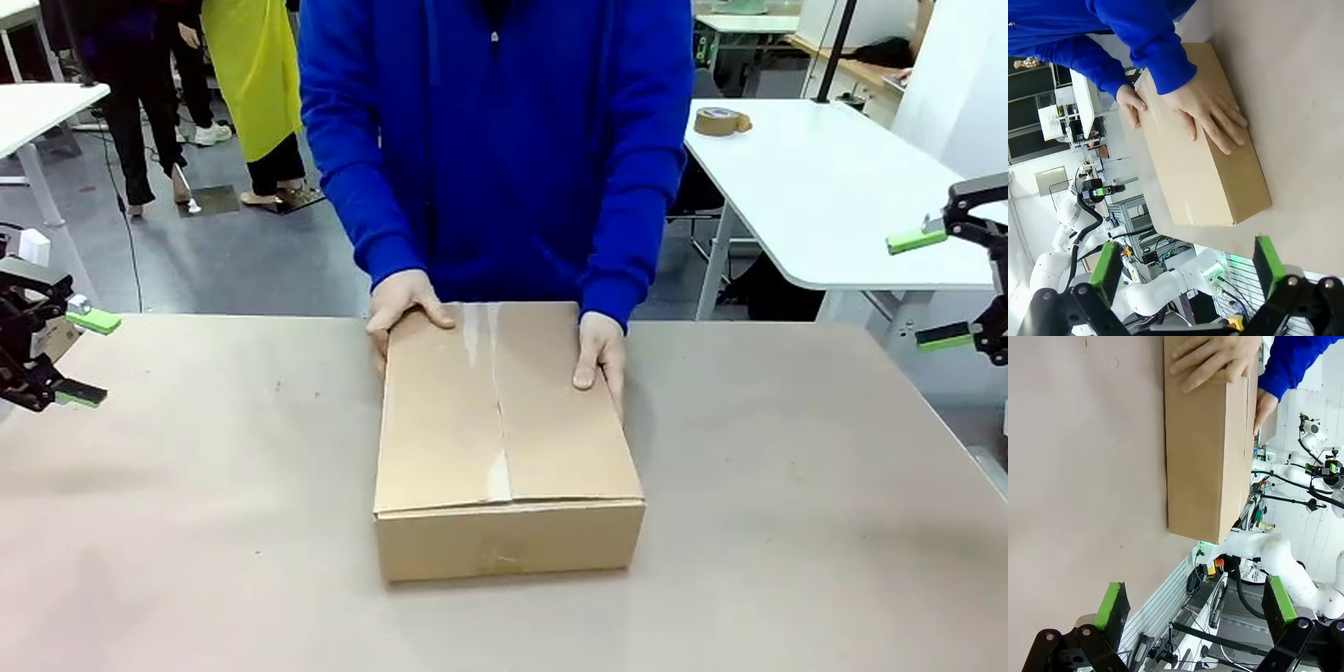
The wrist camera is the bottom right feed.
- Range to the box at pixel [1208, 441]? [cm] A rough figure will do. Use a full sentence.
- Measured from the camera, the box at pixel [1208, 441] is 37 cm away.
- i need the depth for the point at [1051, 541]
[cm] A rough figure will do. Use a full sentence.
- The z-distance from the camera to the point at [1051, 541] is 24 cm.
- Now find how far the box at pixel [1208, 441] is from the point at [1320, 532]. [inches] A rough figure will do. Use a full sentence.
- A straight line from the point at [1320, 532] to the box at pixel [1208, 441] would be 119 in long.
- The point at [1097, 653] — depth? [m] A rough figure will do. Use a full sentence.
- Relative to the camera, the point at [1097, 653] sits at a depth of 0.08 m.
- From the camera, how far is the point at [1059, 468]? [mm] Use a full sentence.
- From the viewpoint of this photo, the point at [1059, 468] is 235 mm away.
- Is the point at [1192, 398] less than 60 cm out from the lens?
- yes
